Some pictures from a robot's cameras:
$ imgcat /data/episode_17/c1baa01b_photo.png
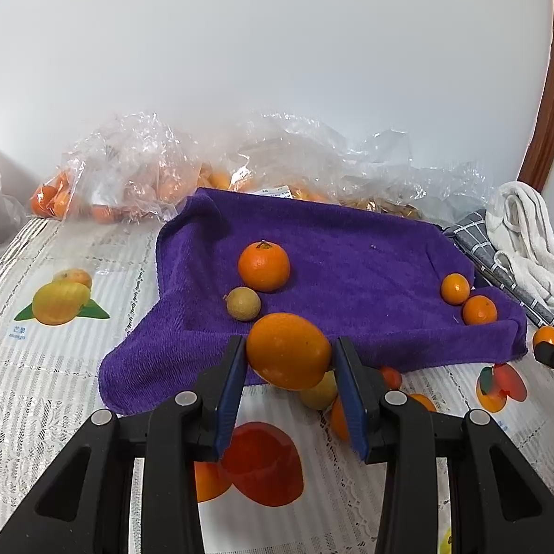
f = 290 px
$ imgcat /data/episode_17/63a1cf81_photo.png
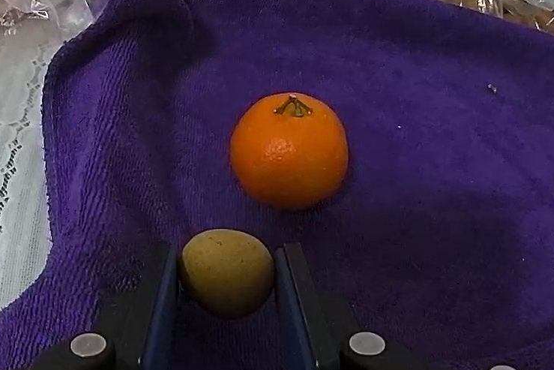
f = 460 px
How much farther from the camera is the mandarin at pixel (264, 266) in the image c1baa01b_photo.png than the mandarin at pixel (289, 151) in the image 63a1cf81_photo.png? 72 mm.
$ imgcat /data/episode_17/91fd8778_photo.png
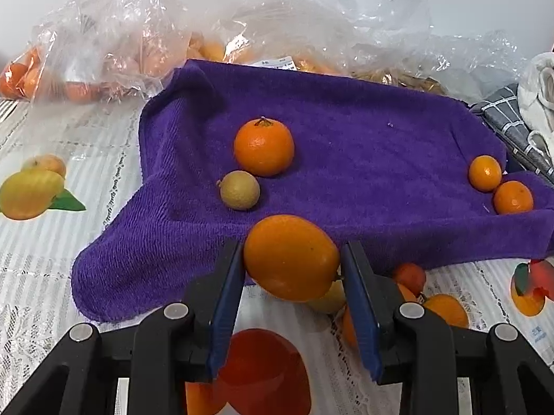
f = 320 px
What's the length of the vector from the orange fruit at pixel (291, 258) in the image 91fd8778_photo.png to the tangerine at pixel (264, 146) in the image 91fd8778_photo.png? ~116 mm.
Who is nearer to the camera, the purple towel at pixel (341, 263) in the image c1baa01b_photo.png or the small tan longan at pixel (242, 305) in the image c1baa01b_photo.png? The small tan longan.
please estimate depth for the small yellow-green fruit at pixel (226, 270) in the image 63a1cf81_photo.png ~108 mm.
